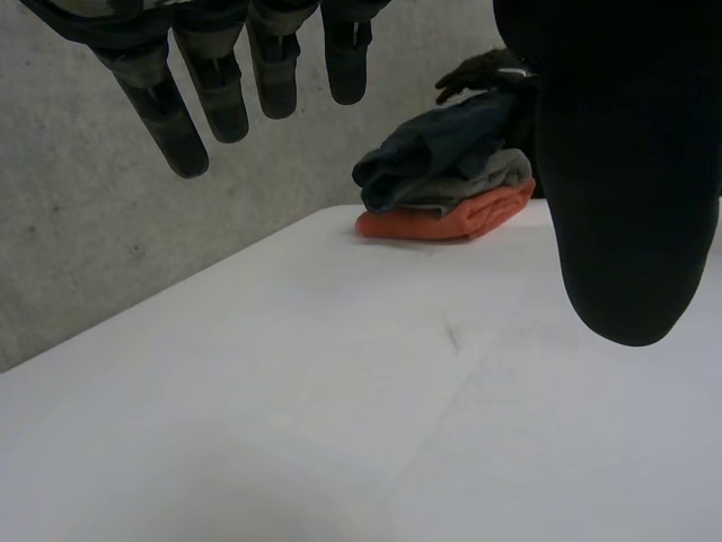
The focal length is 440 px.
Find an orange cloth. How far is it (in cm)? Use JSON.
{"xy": [482, 213], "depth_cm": 62.1}
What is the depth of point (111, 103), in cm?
62.7
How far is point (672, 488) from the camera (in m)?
0.236
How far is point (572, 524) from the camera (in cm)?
23.0
